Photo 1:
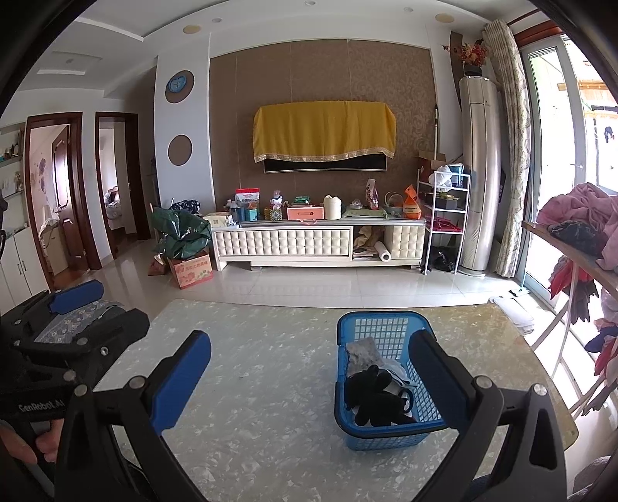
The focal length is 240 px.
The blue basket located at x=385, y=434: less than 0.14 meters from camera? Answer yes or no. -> No.
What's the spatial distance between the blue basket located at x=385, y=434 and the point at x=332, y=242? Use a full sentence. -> The blue basket located at x=385, y=434 and the point at x=332, y=242 are 1.57 meters apart.
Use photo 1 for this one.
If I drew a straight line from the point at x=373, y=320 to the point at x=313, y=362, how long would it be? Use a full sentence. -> The point at x=373, y=320 and the point at x=313, y=362 sit about 0.16 meters from each other.
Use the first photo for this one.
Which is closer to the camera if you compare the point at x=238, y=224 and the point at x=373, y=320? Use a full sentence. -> Between the point at x=238, y=224 and the point at x=373, y=320, the one more in the foreground is the point at x=373, y=320.
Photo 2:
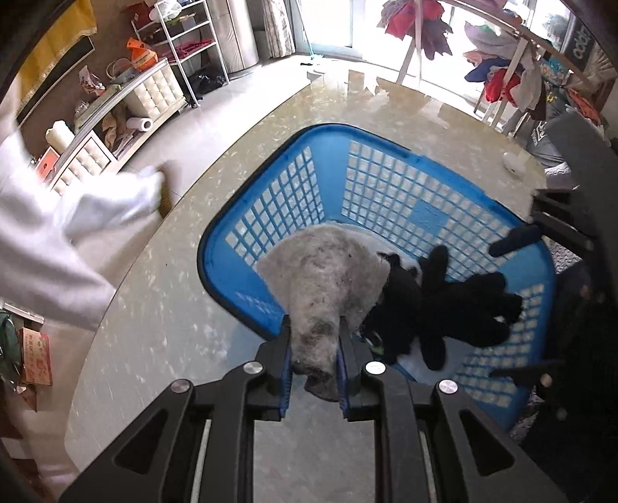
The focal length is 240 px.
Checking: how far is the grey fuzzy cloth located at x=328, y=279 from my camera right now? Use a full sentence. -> The range from the camera to the grey fuzzy cloth located at x=328, y=279 is 0.12 meters.
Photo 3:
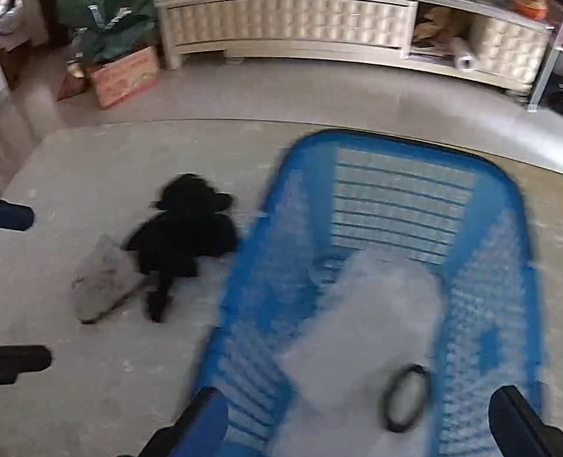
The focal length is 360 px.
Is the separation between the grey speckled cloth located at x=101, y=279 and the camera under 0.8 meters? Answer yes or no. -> Yes.
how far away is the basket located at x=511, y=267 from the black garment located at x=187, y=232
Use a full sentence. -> The real-world distance between the black garment located at x=187, y=232 and the basket located at x=511, y=267 is approximately 0.28 meters.
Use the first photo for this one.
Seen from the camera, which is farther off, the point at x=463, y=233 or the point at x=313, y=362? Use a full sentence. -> For the point at x=463, y=233 versus the point at x=313, y=362, the deeper object is the point at x=463, y=233.
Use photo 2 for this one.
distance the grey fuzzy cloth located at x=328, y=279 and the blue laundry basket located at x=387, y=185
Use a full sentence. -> The blue laundry basket located at x=387, y=185 lies at a distance from the grey fuzzy cloth located at x=328, y=279 of about 0.14 meters.
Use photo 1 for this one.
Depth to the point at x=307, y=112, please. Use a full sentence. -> Measured from the camera, the point at x=307, y=112 is 1.62 meters away.
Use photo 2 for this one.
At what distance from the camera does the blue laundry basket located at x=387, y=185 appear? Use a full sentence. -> From the look of it, the blue laundry basket located at x=387, y=185 is 0.22 meters from the camera.
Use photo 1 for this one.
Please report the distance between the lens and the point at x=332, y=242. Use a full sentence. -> The z-distance from the camera to the point at x=332, y=242 is 1.74 meters.
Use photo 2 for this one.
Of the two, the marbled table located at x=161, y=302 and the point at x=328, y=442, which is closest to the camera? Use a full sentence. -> Comparing the marbled table located at x=161, y=302 and the point at x=328, y=442, the smaller distance from the camera belongs to the point at x=328, y=442.
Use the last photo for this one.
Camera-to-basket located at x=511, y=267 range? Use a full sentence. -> From the lens, the basket located at x=511, y=267 is about 0.21 meters away.
